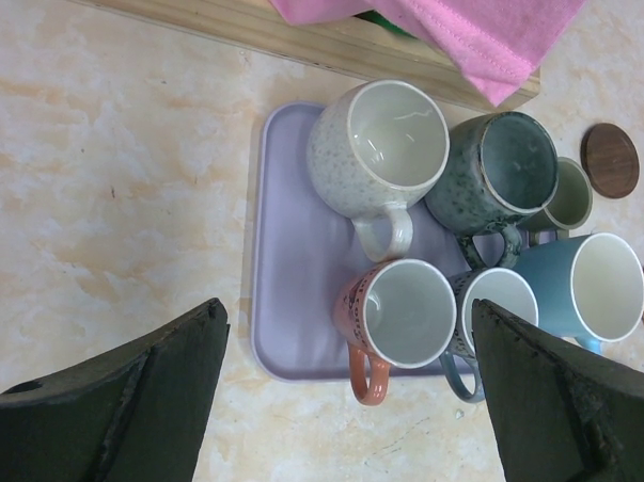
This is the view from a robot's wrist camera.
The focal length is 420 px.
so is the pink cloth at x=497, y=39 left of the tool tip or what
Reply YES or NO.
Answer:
NO
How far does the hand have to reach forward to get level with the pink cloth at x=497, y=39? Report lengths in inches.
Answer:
about 3.4 inches
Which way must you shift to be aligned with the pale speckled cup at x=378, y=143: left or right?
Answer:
right
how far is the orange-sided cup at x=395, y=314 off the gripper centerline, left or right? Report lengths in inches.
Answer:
1.4 inches to the right
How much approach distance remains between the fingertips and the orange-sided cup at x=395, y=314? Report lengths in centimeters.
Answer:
about 9.4 centimeters
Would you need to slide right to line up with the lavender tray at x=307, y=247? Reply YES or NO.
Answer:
NO
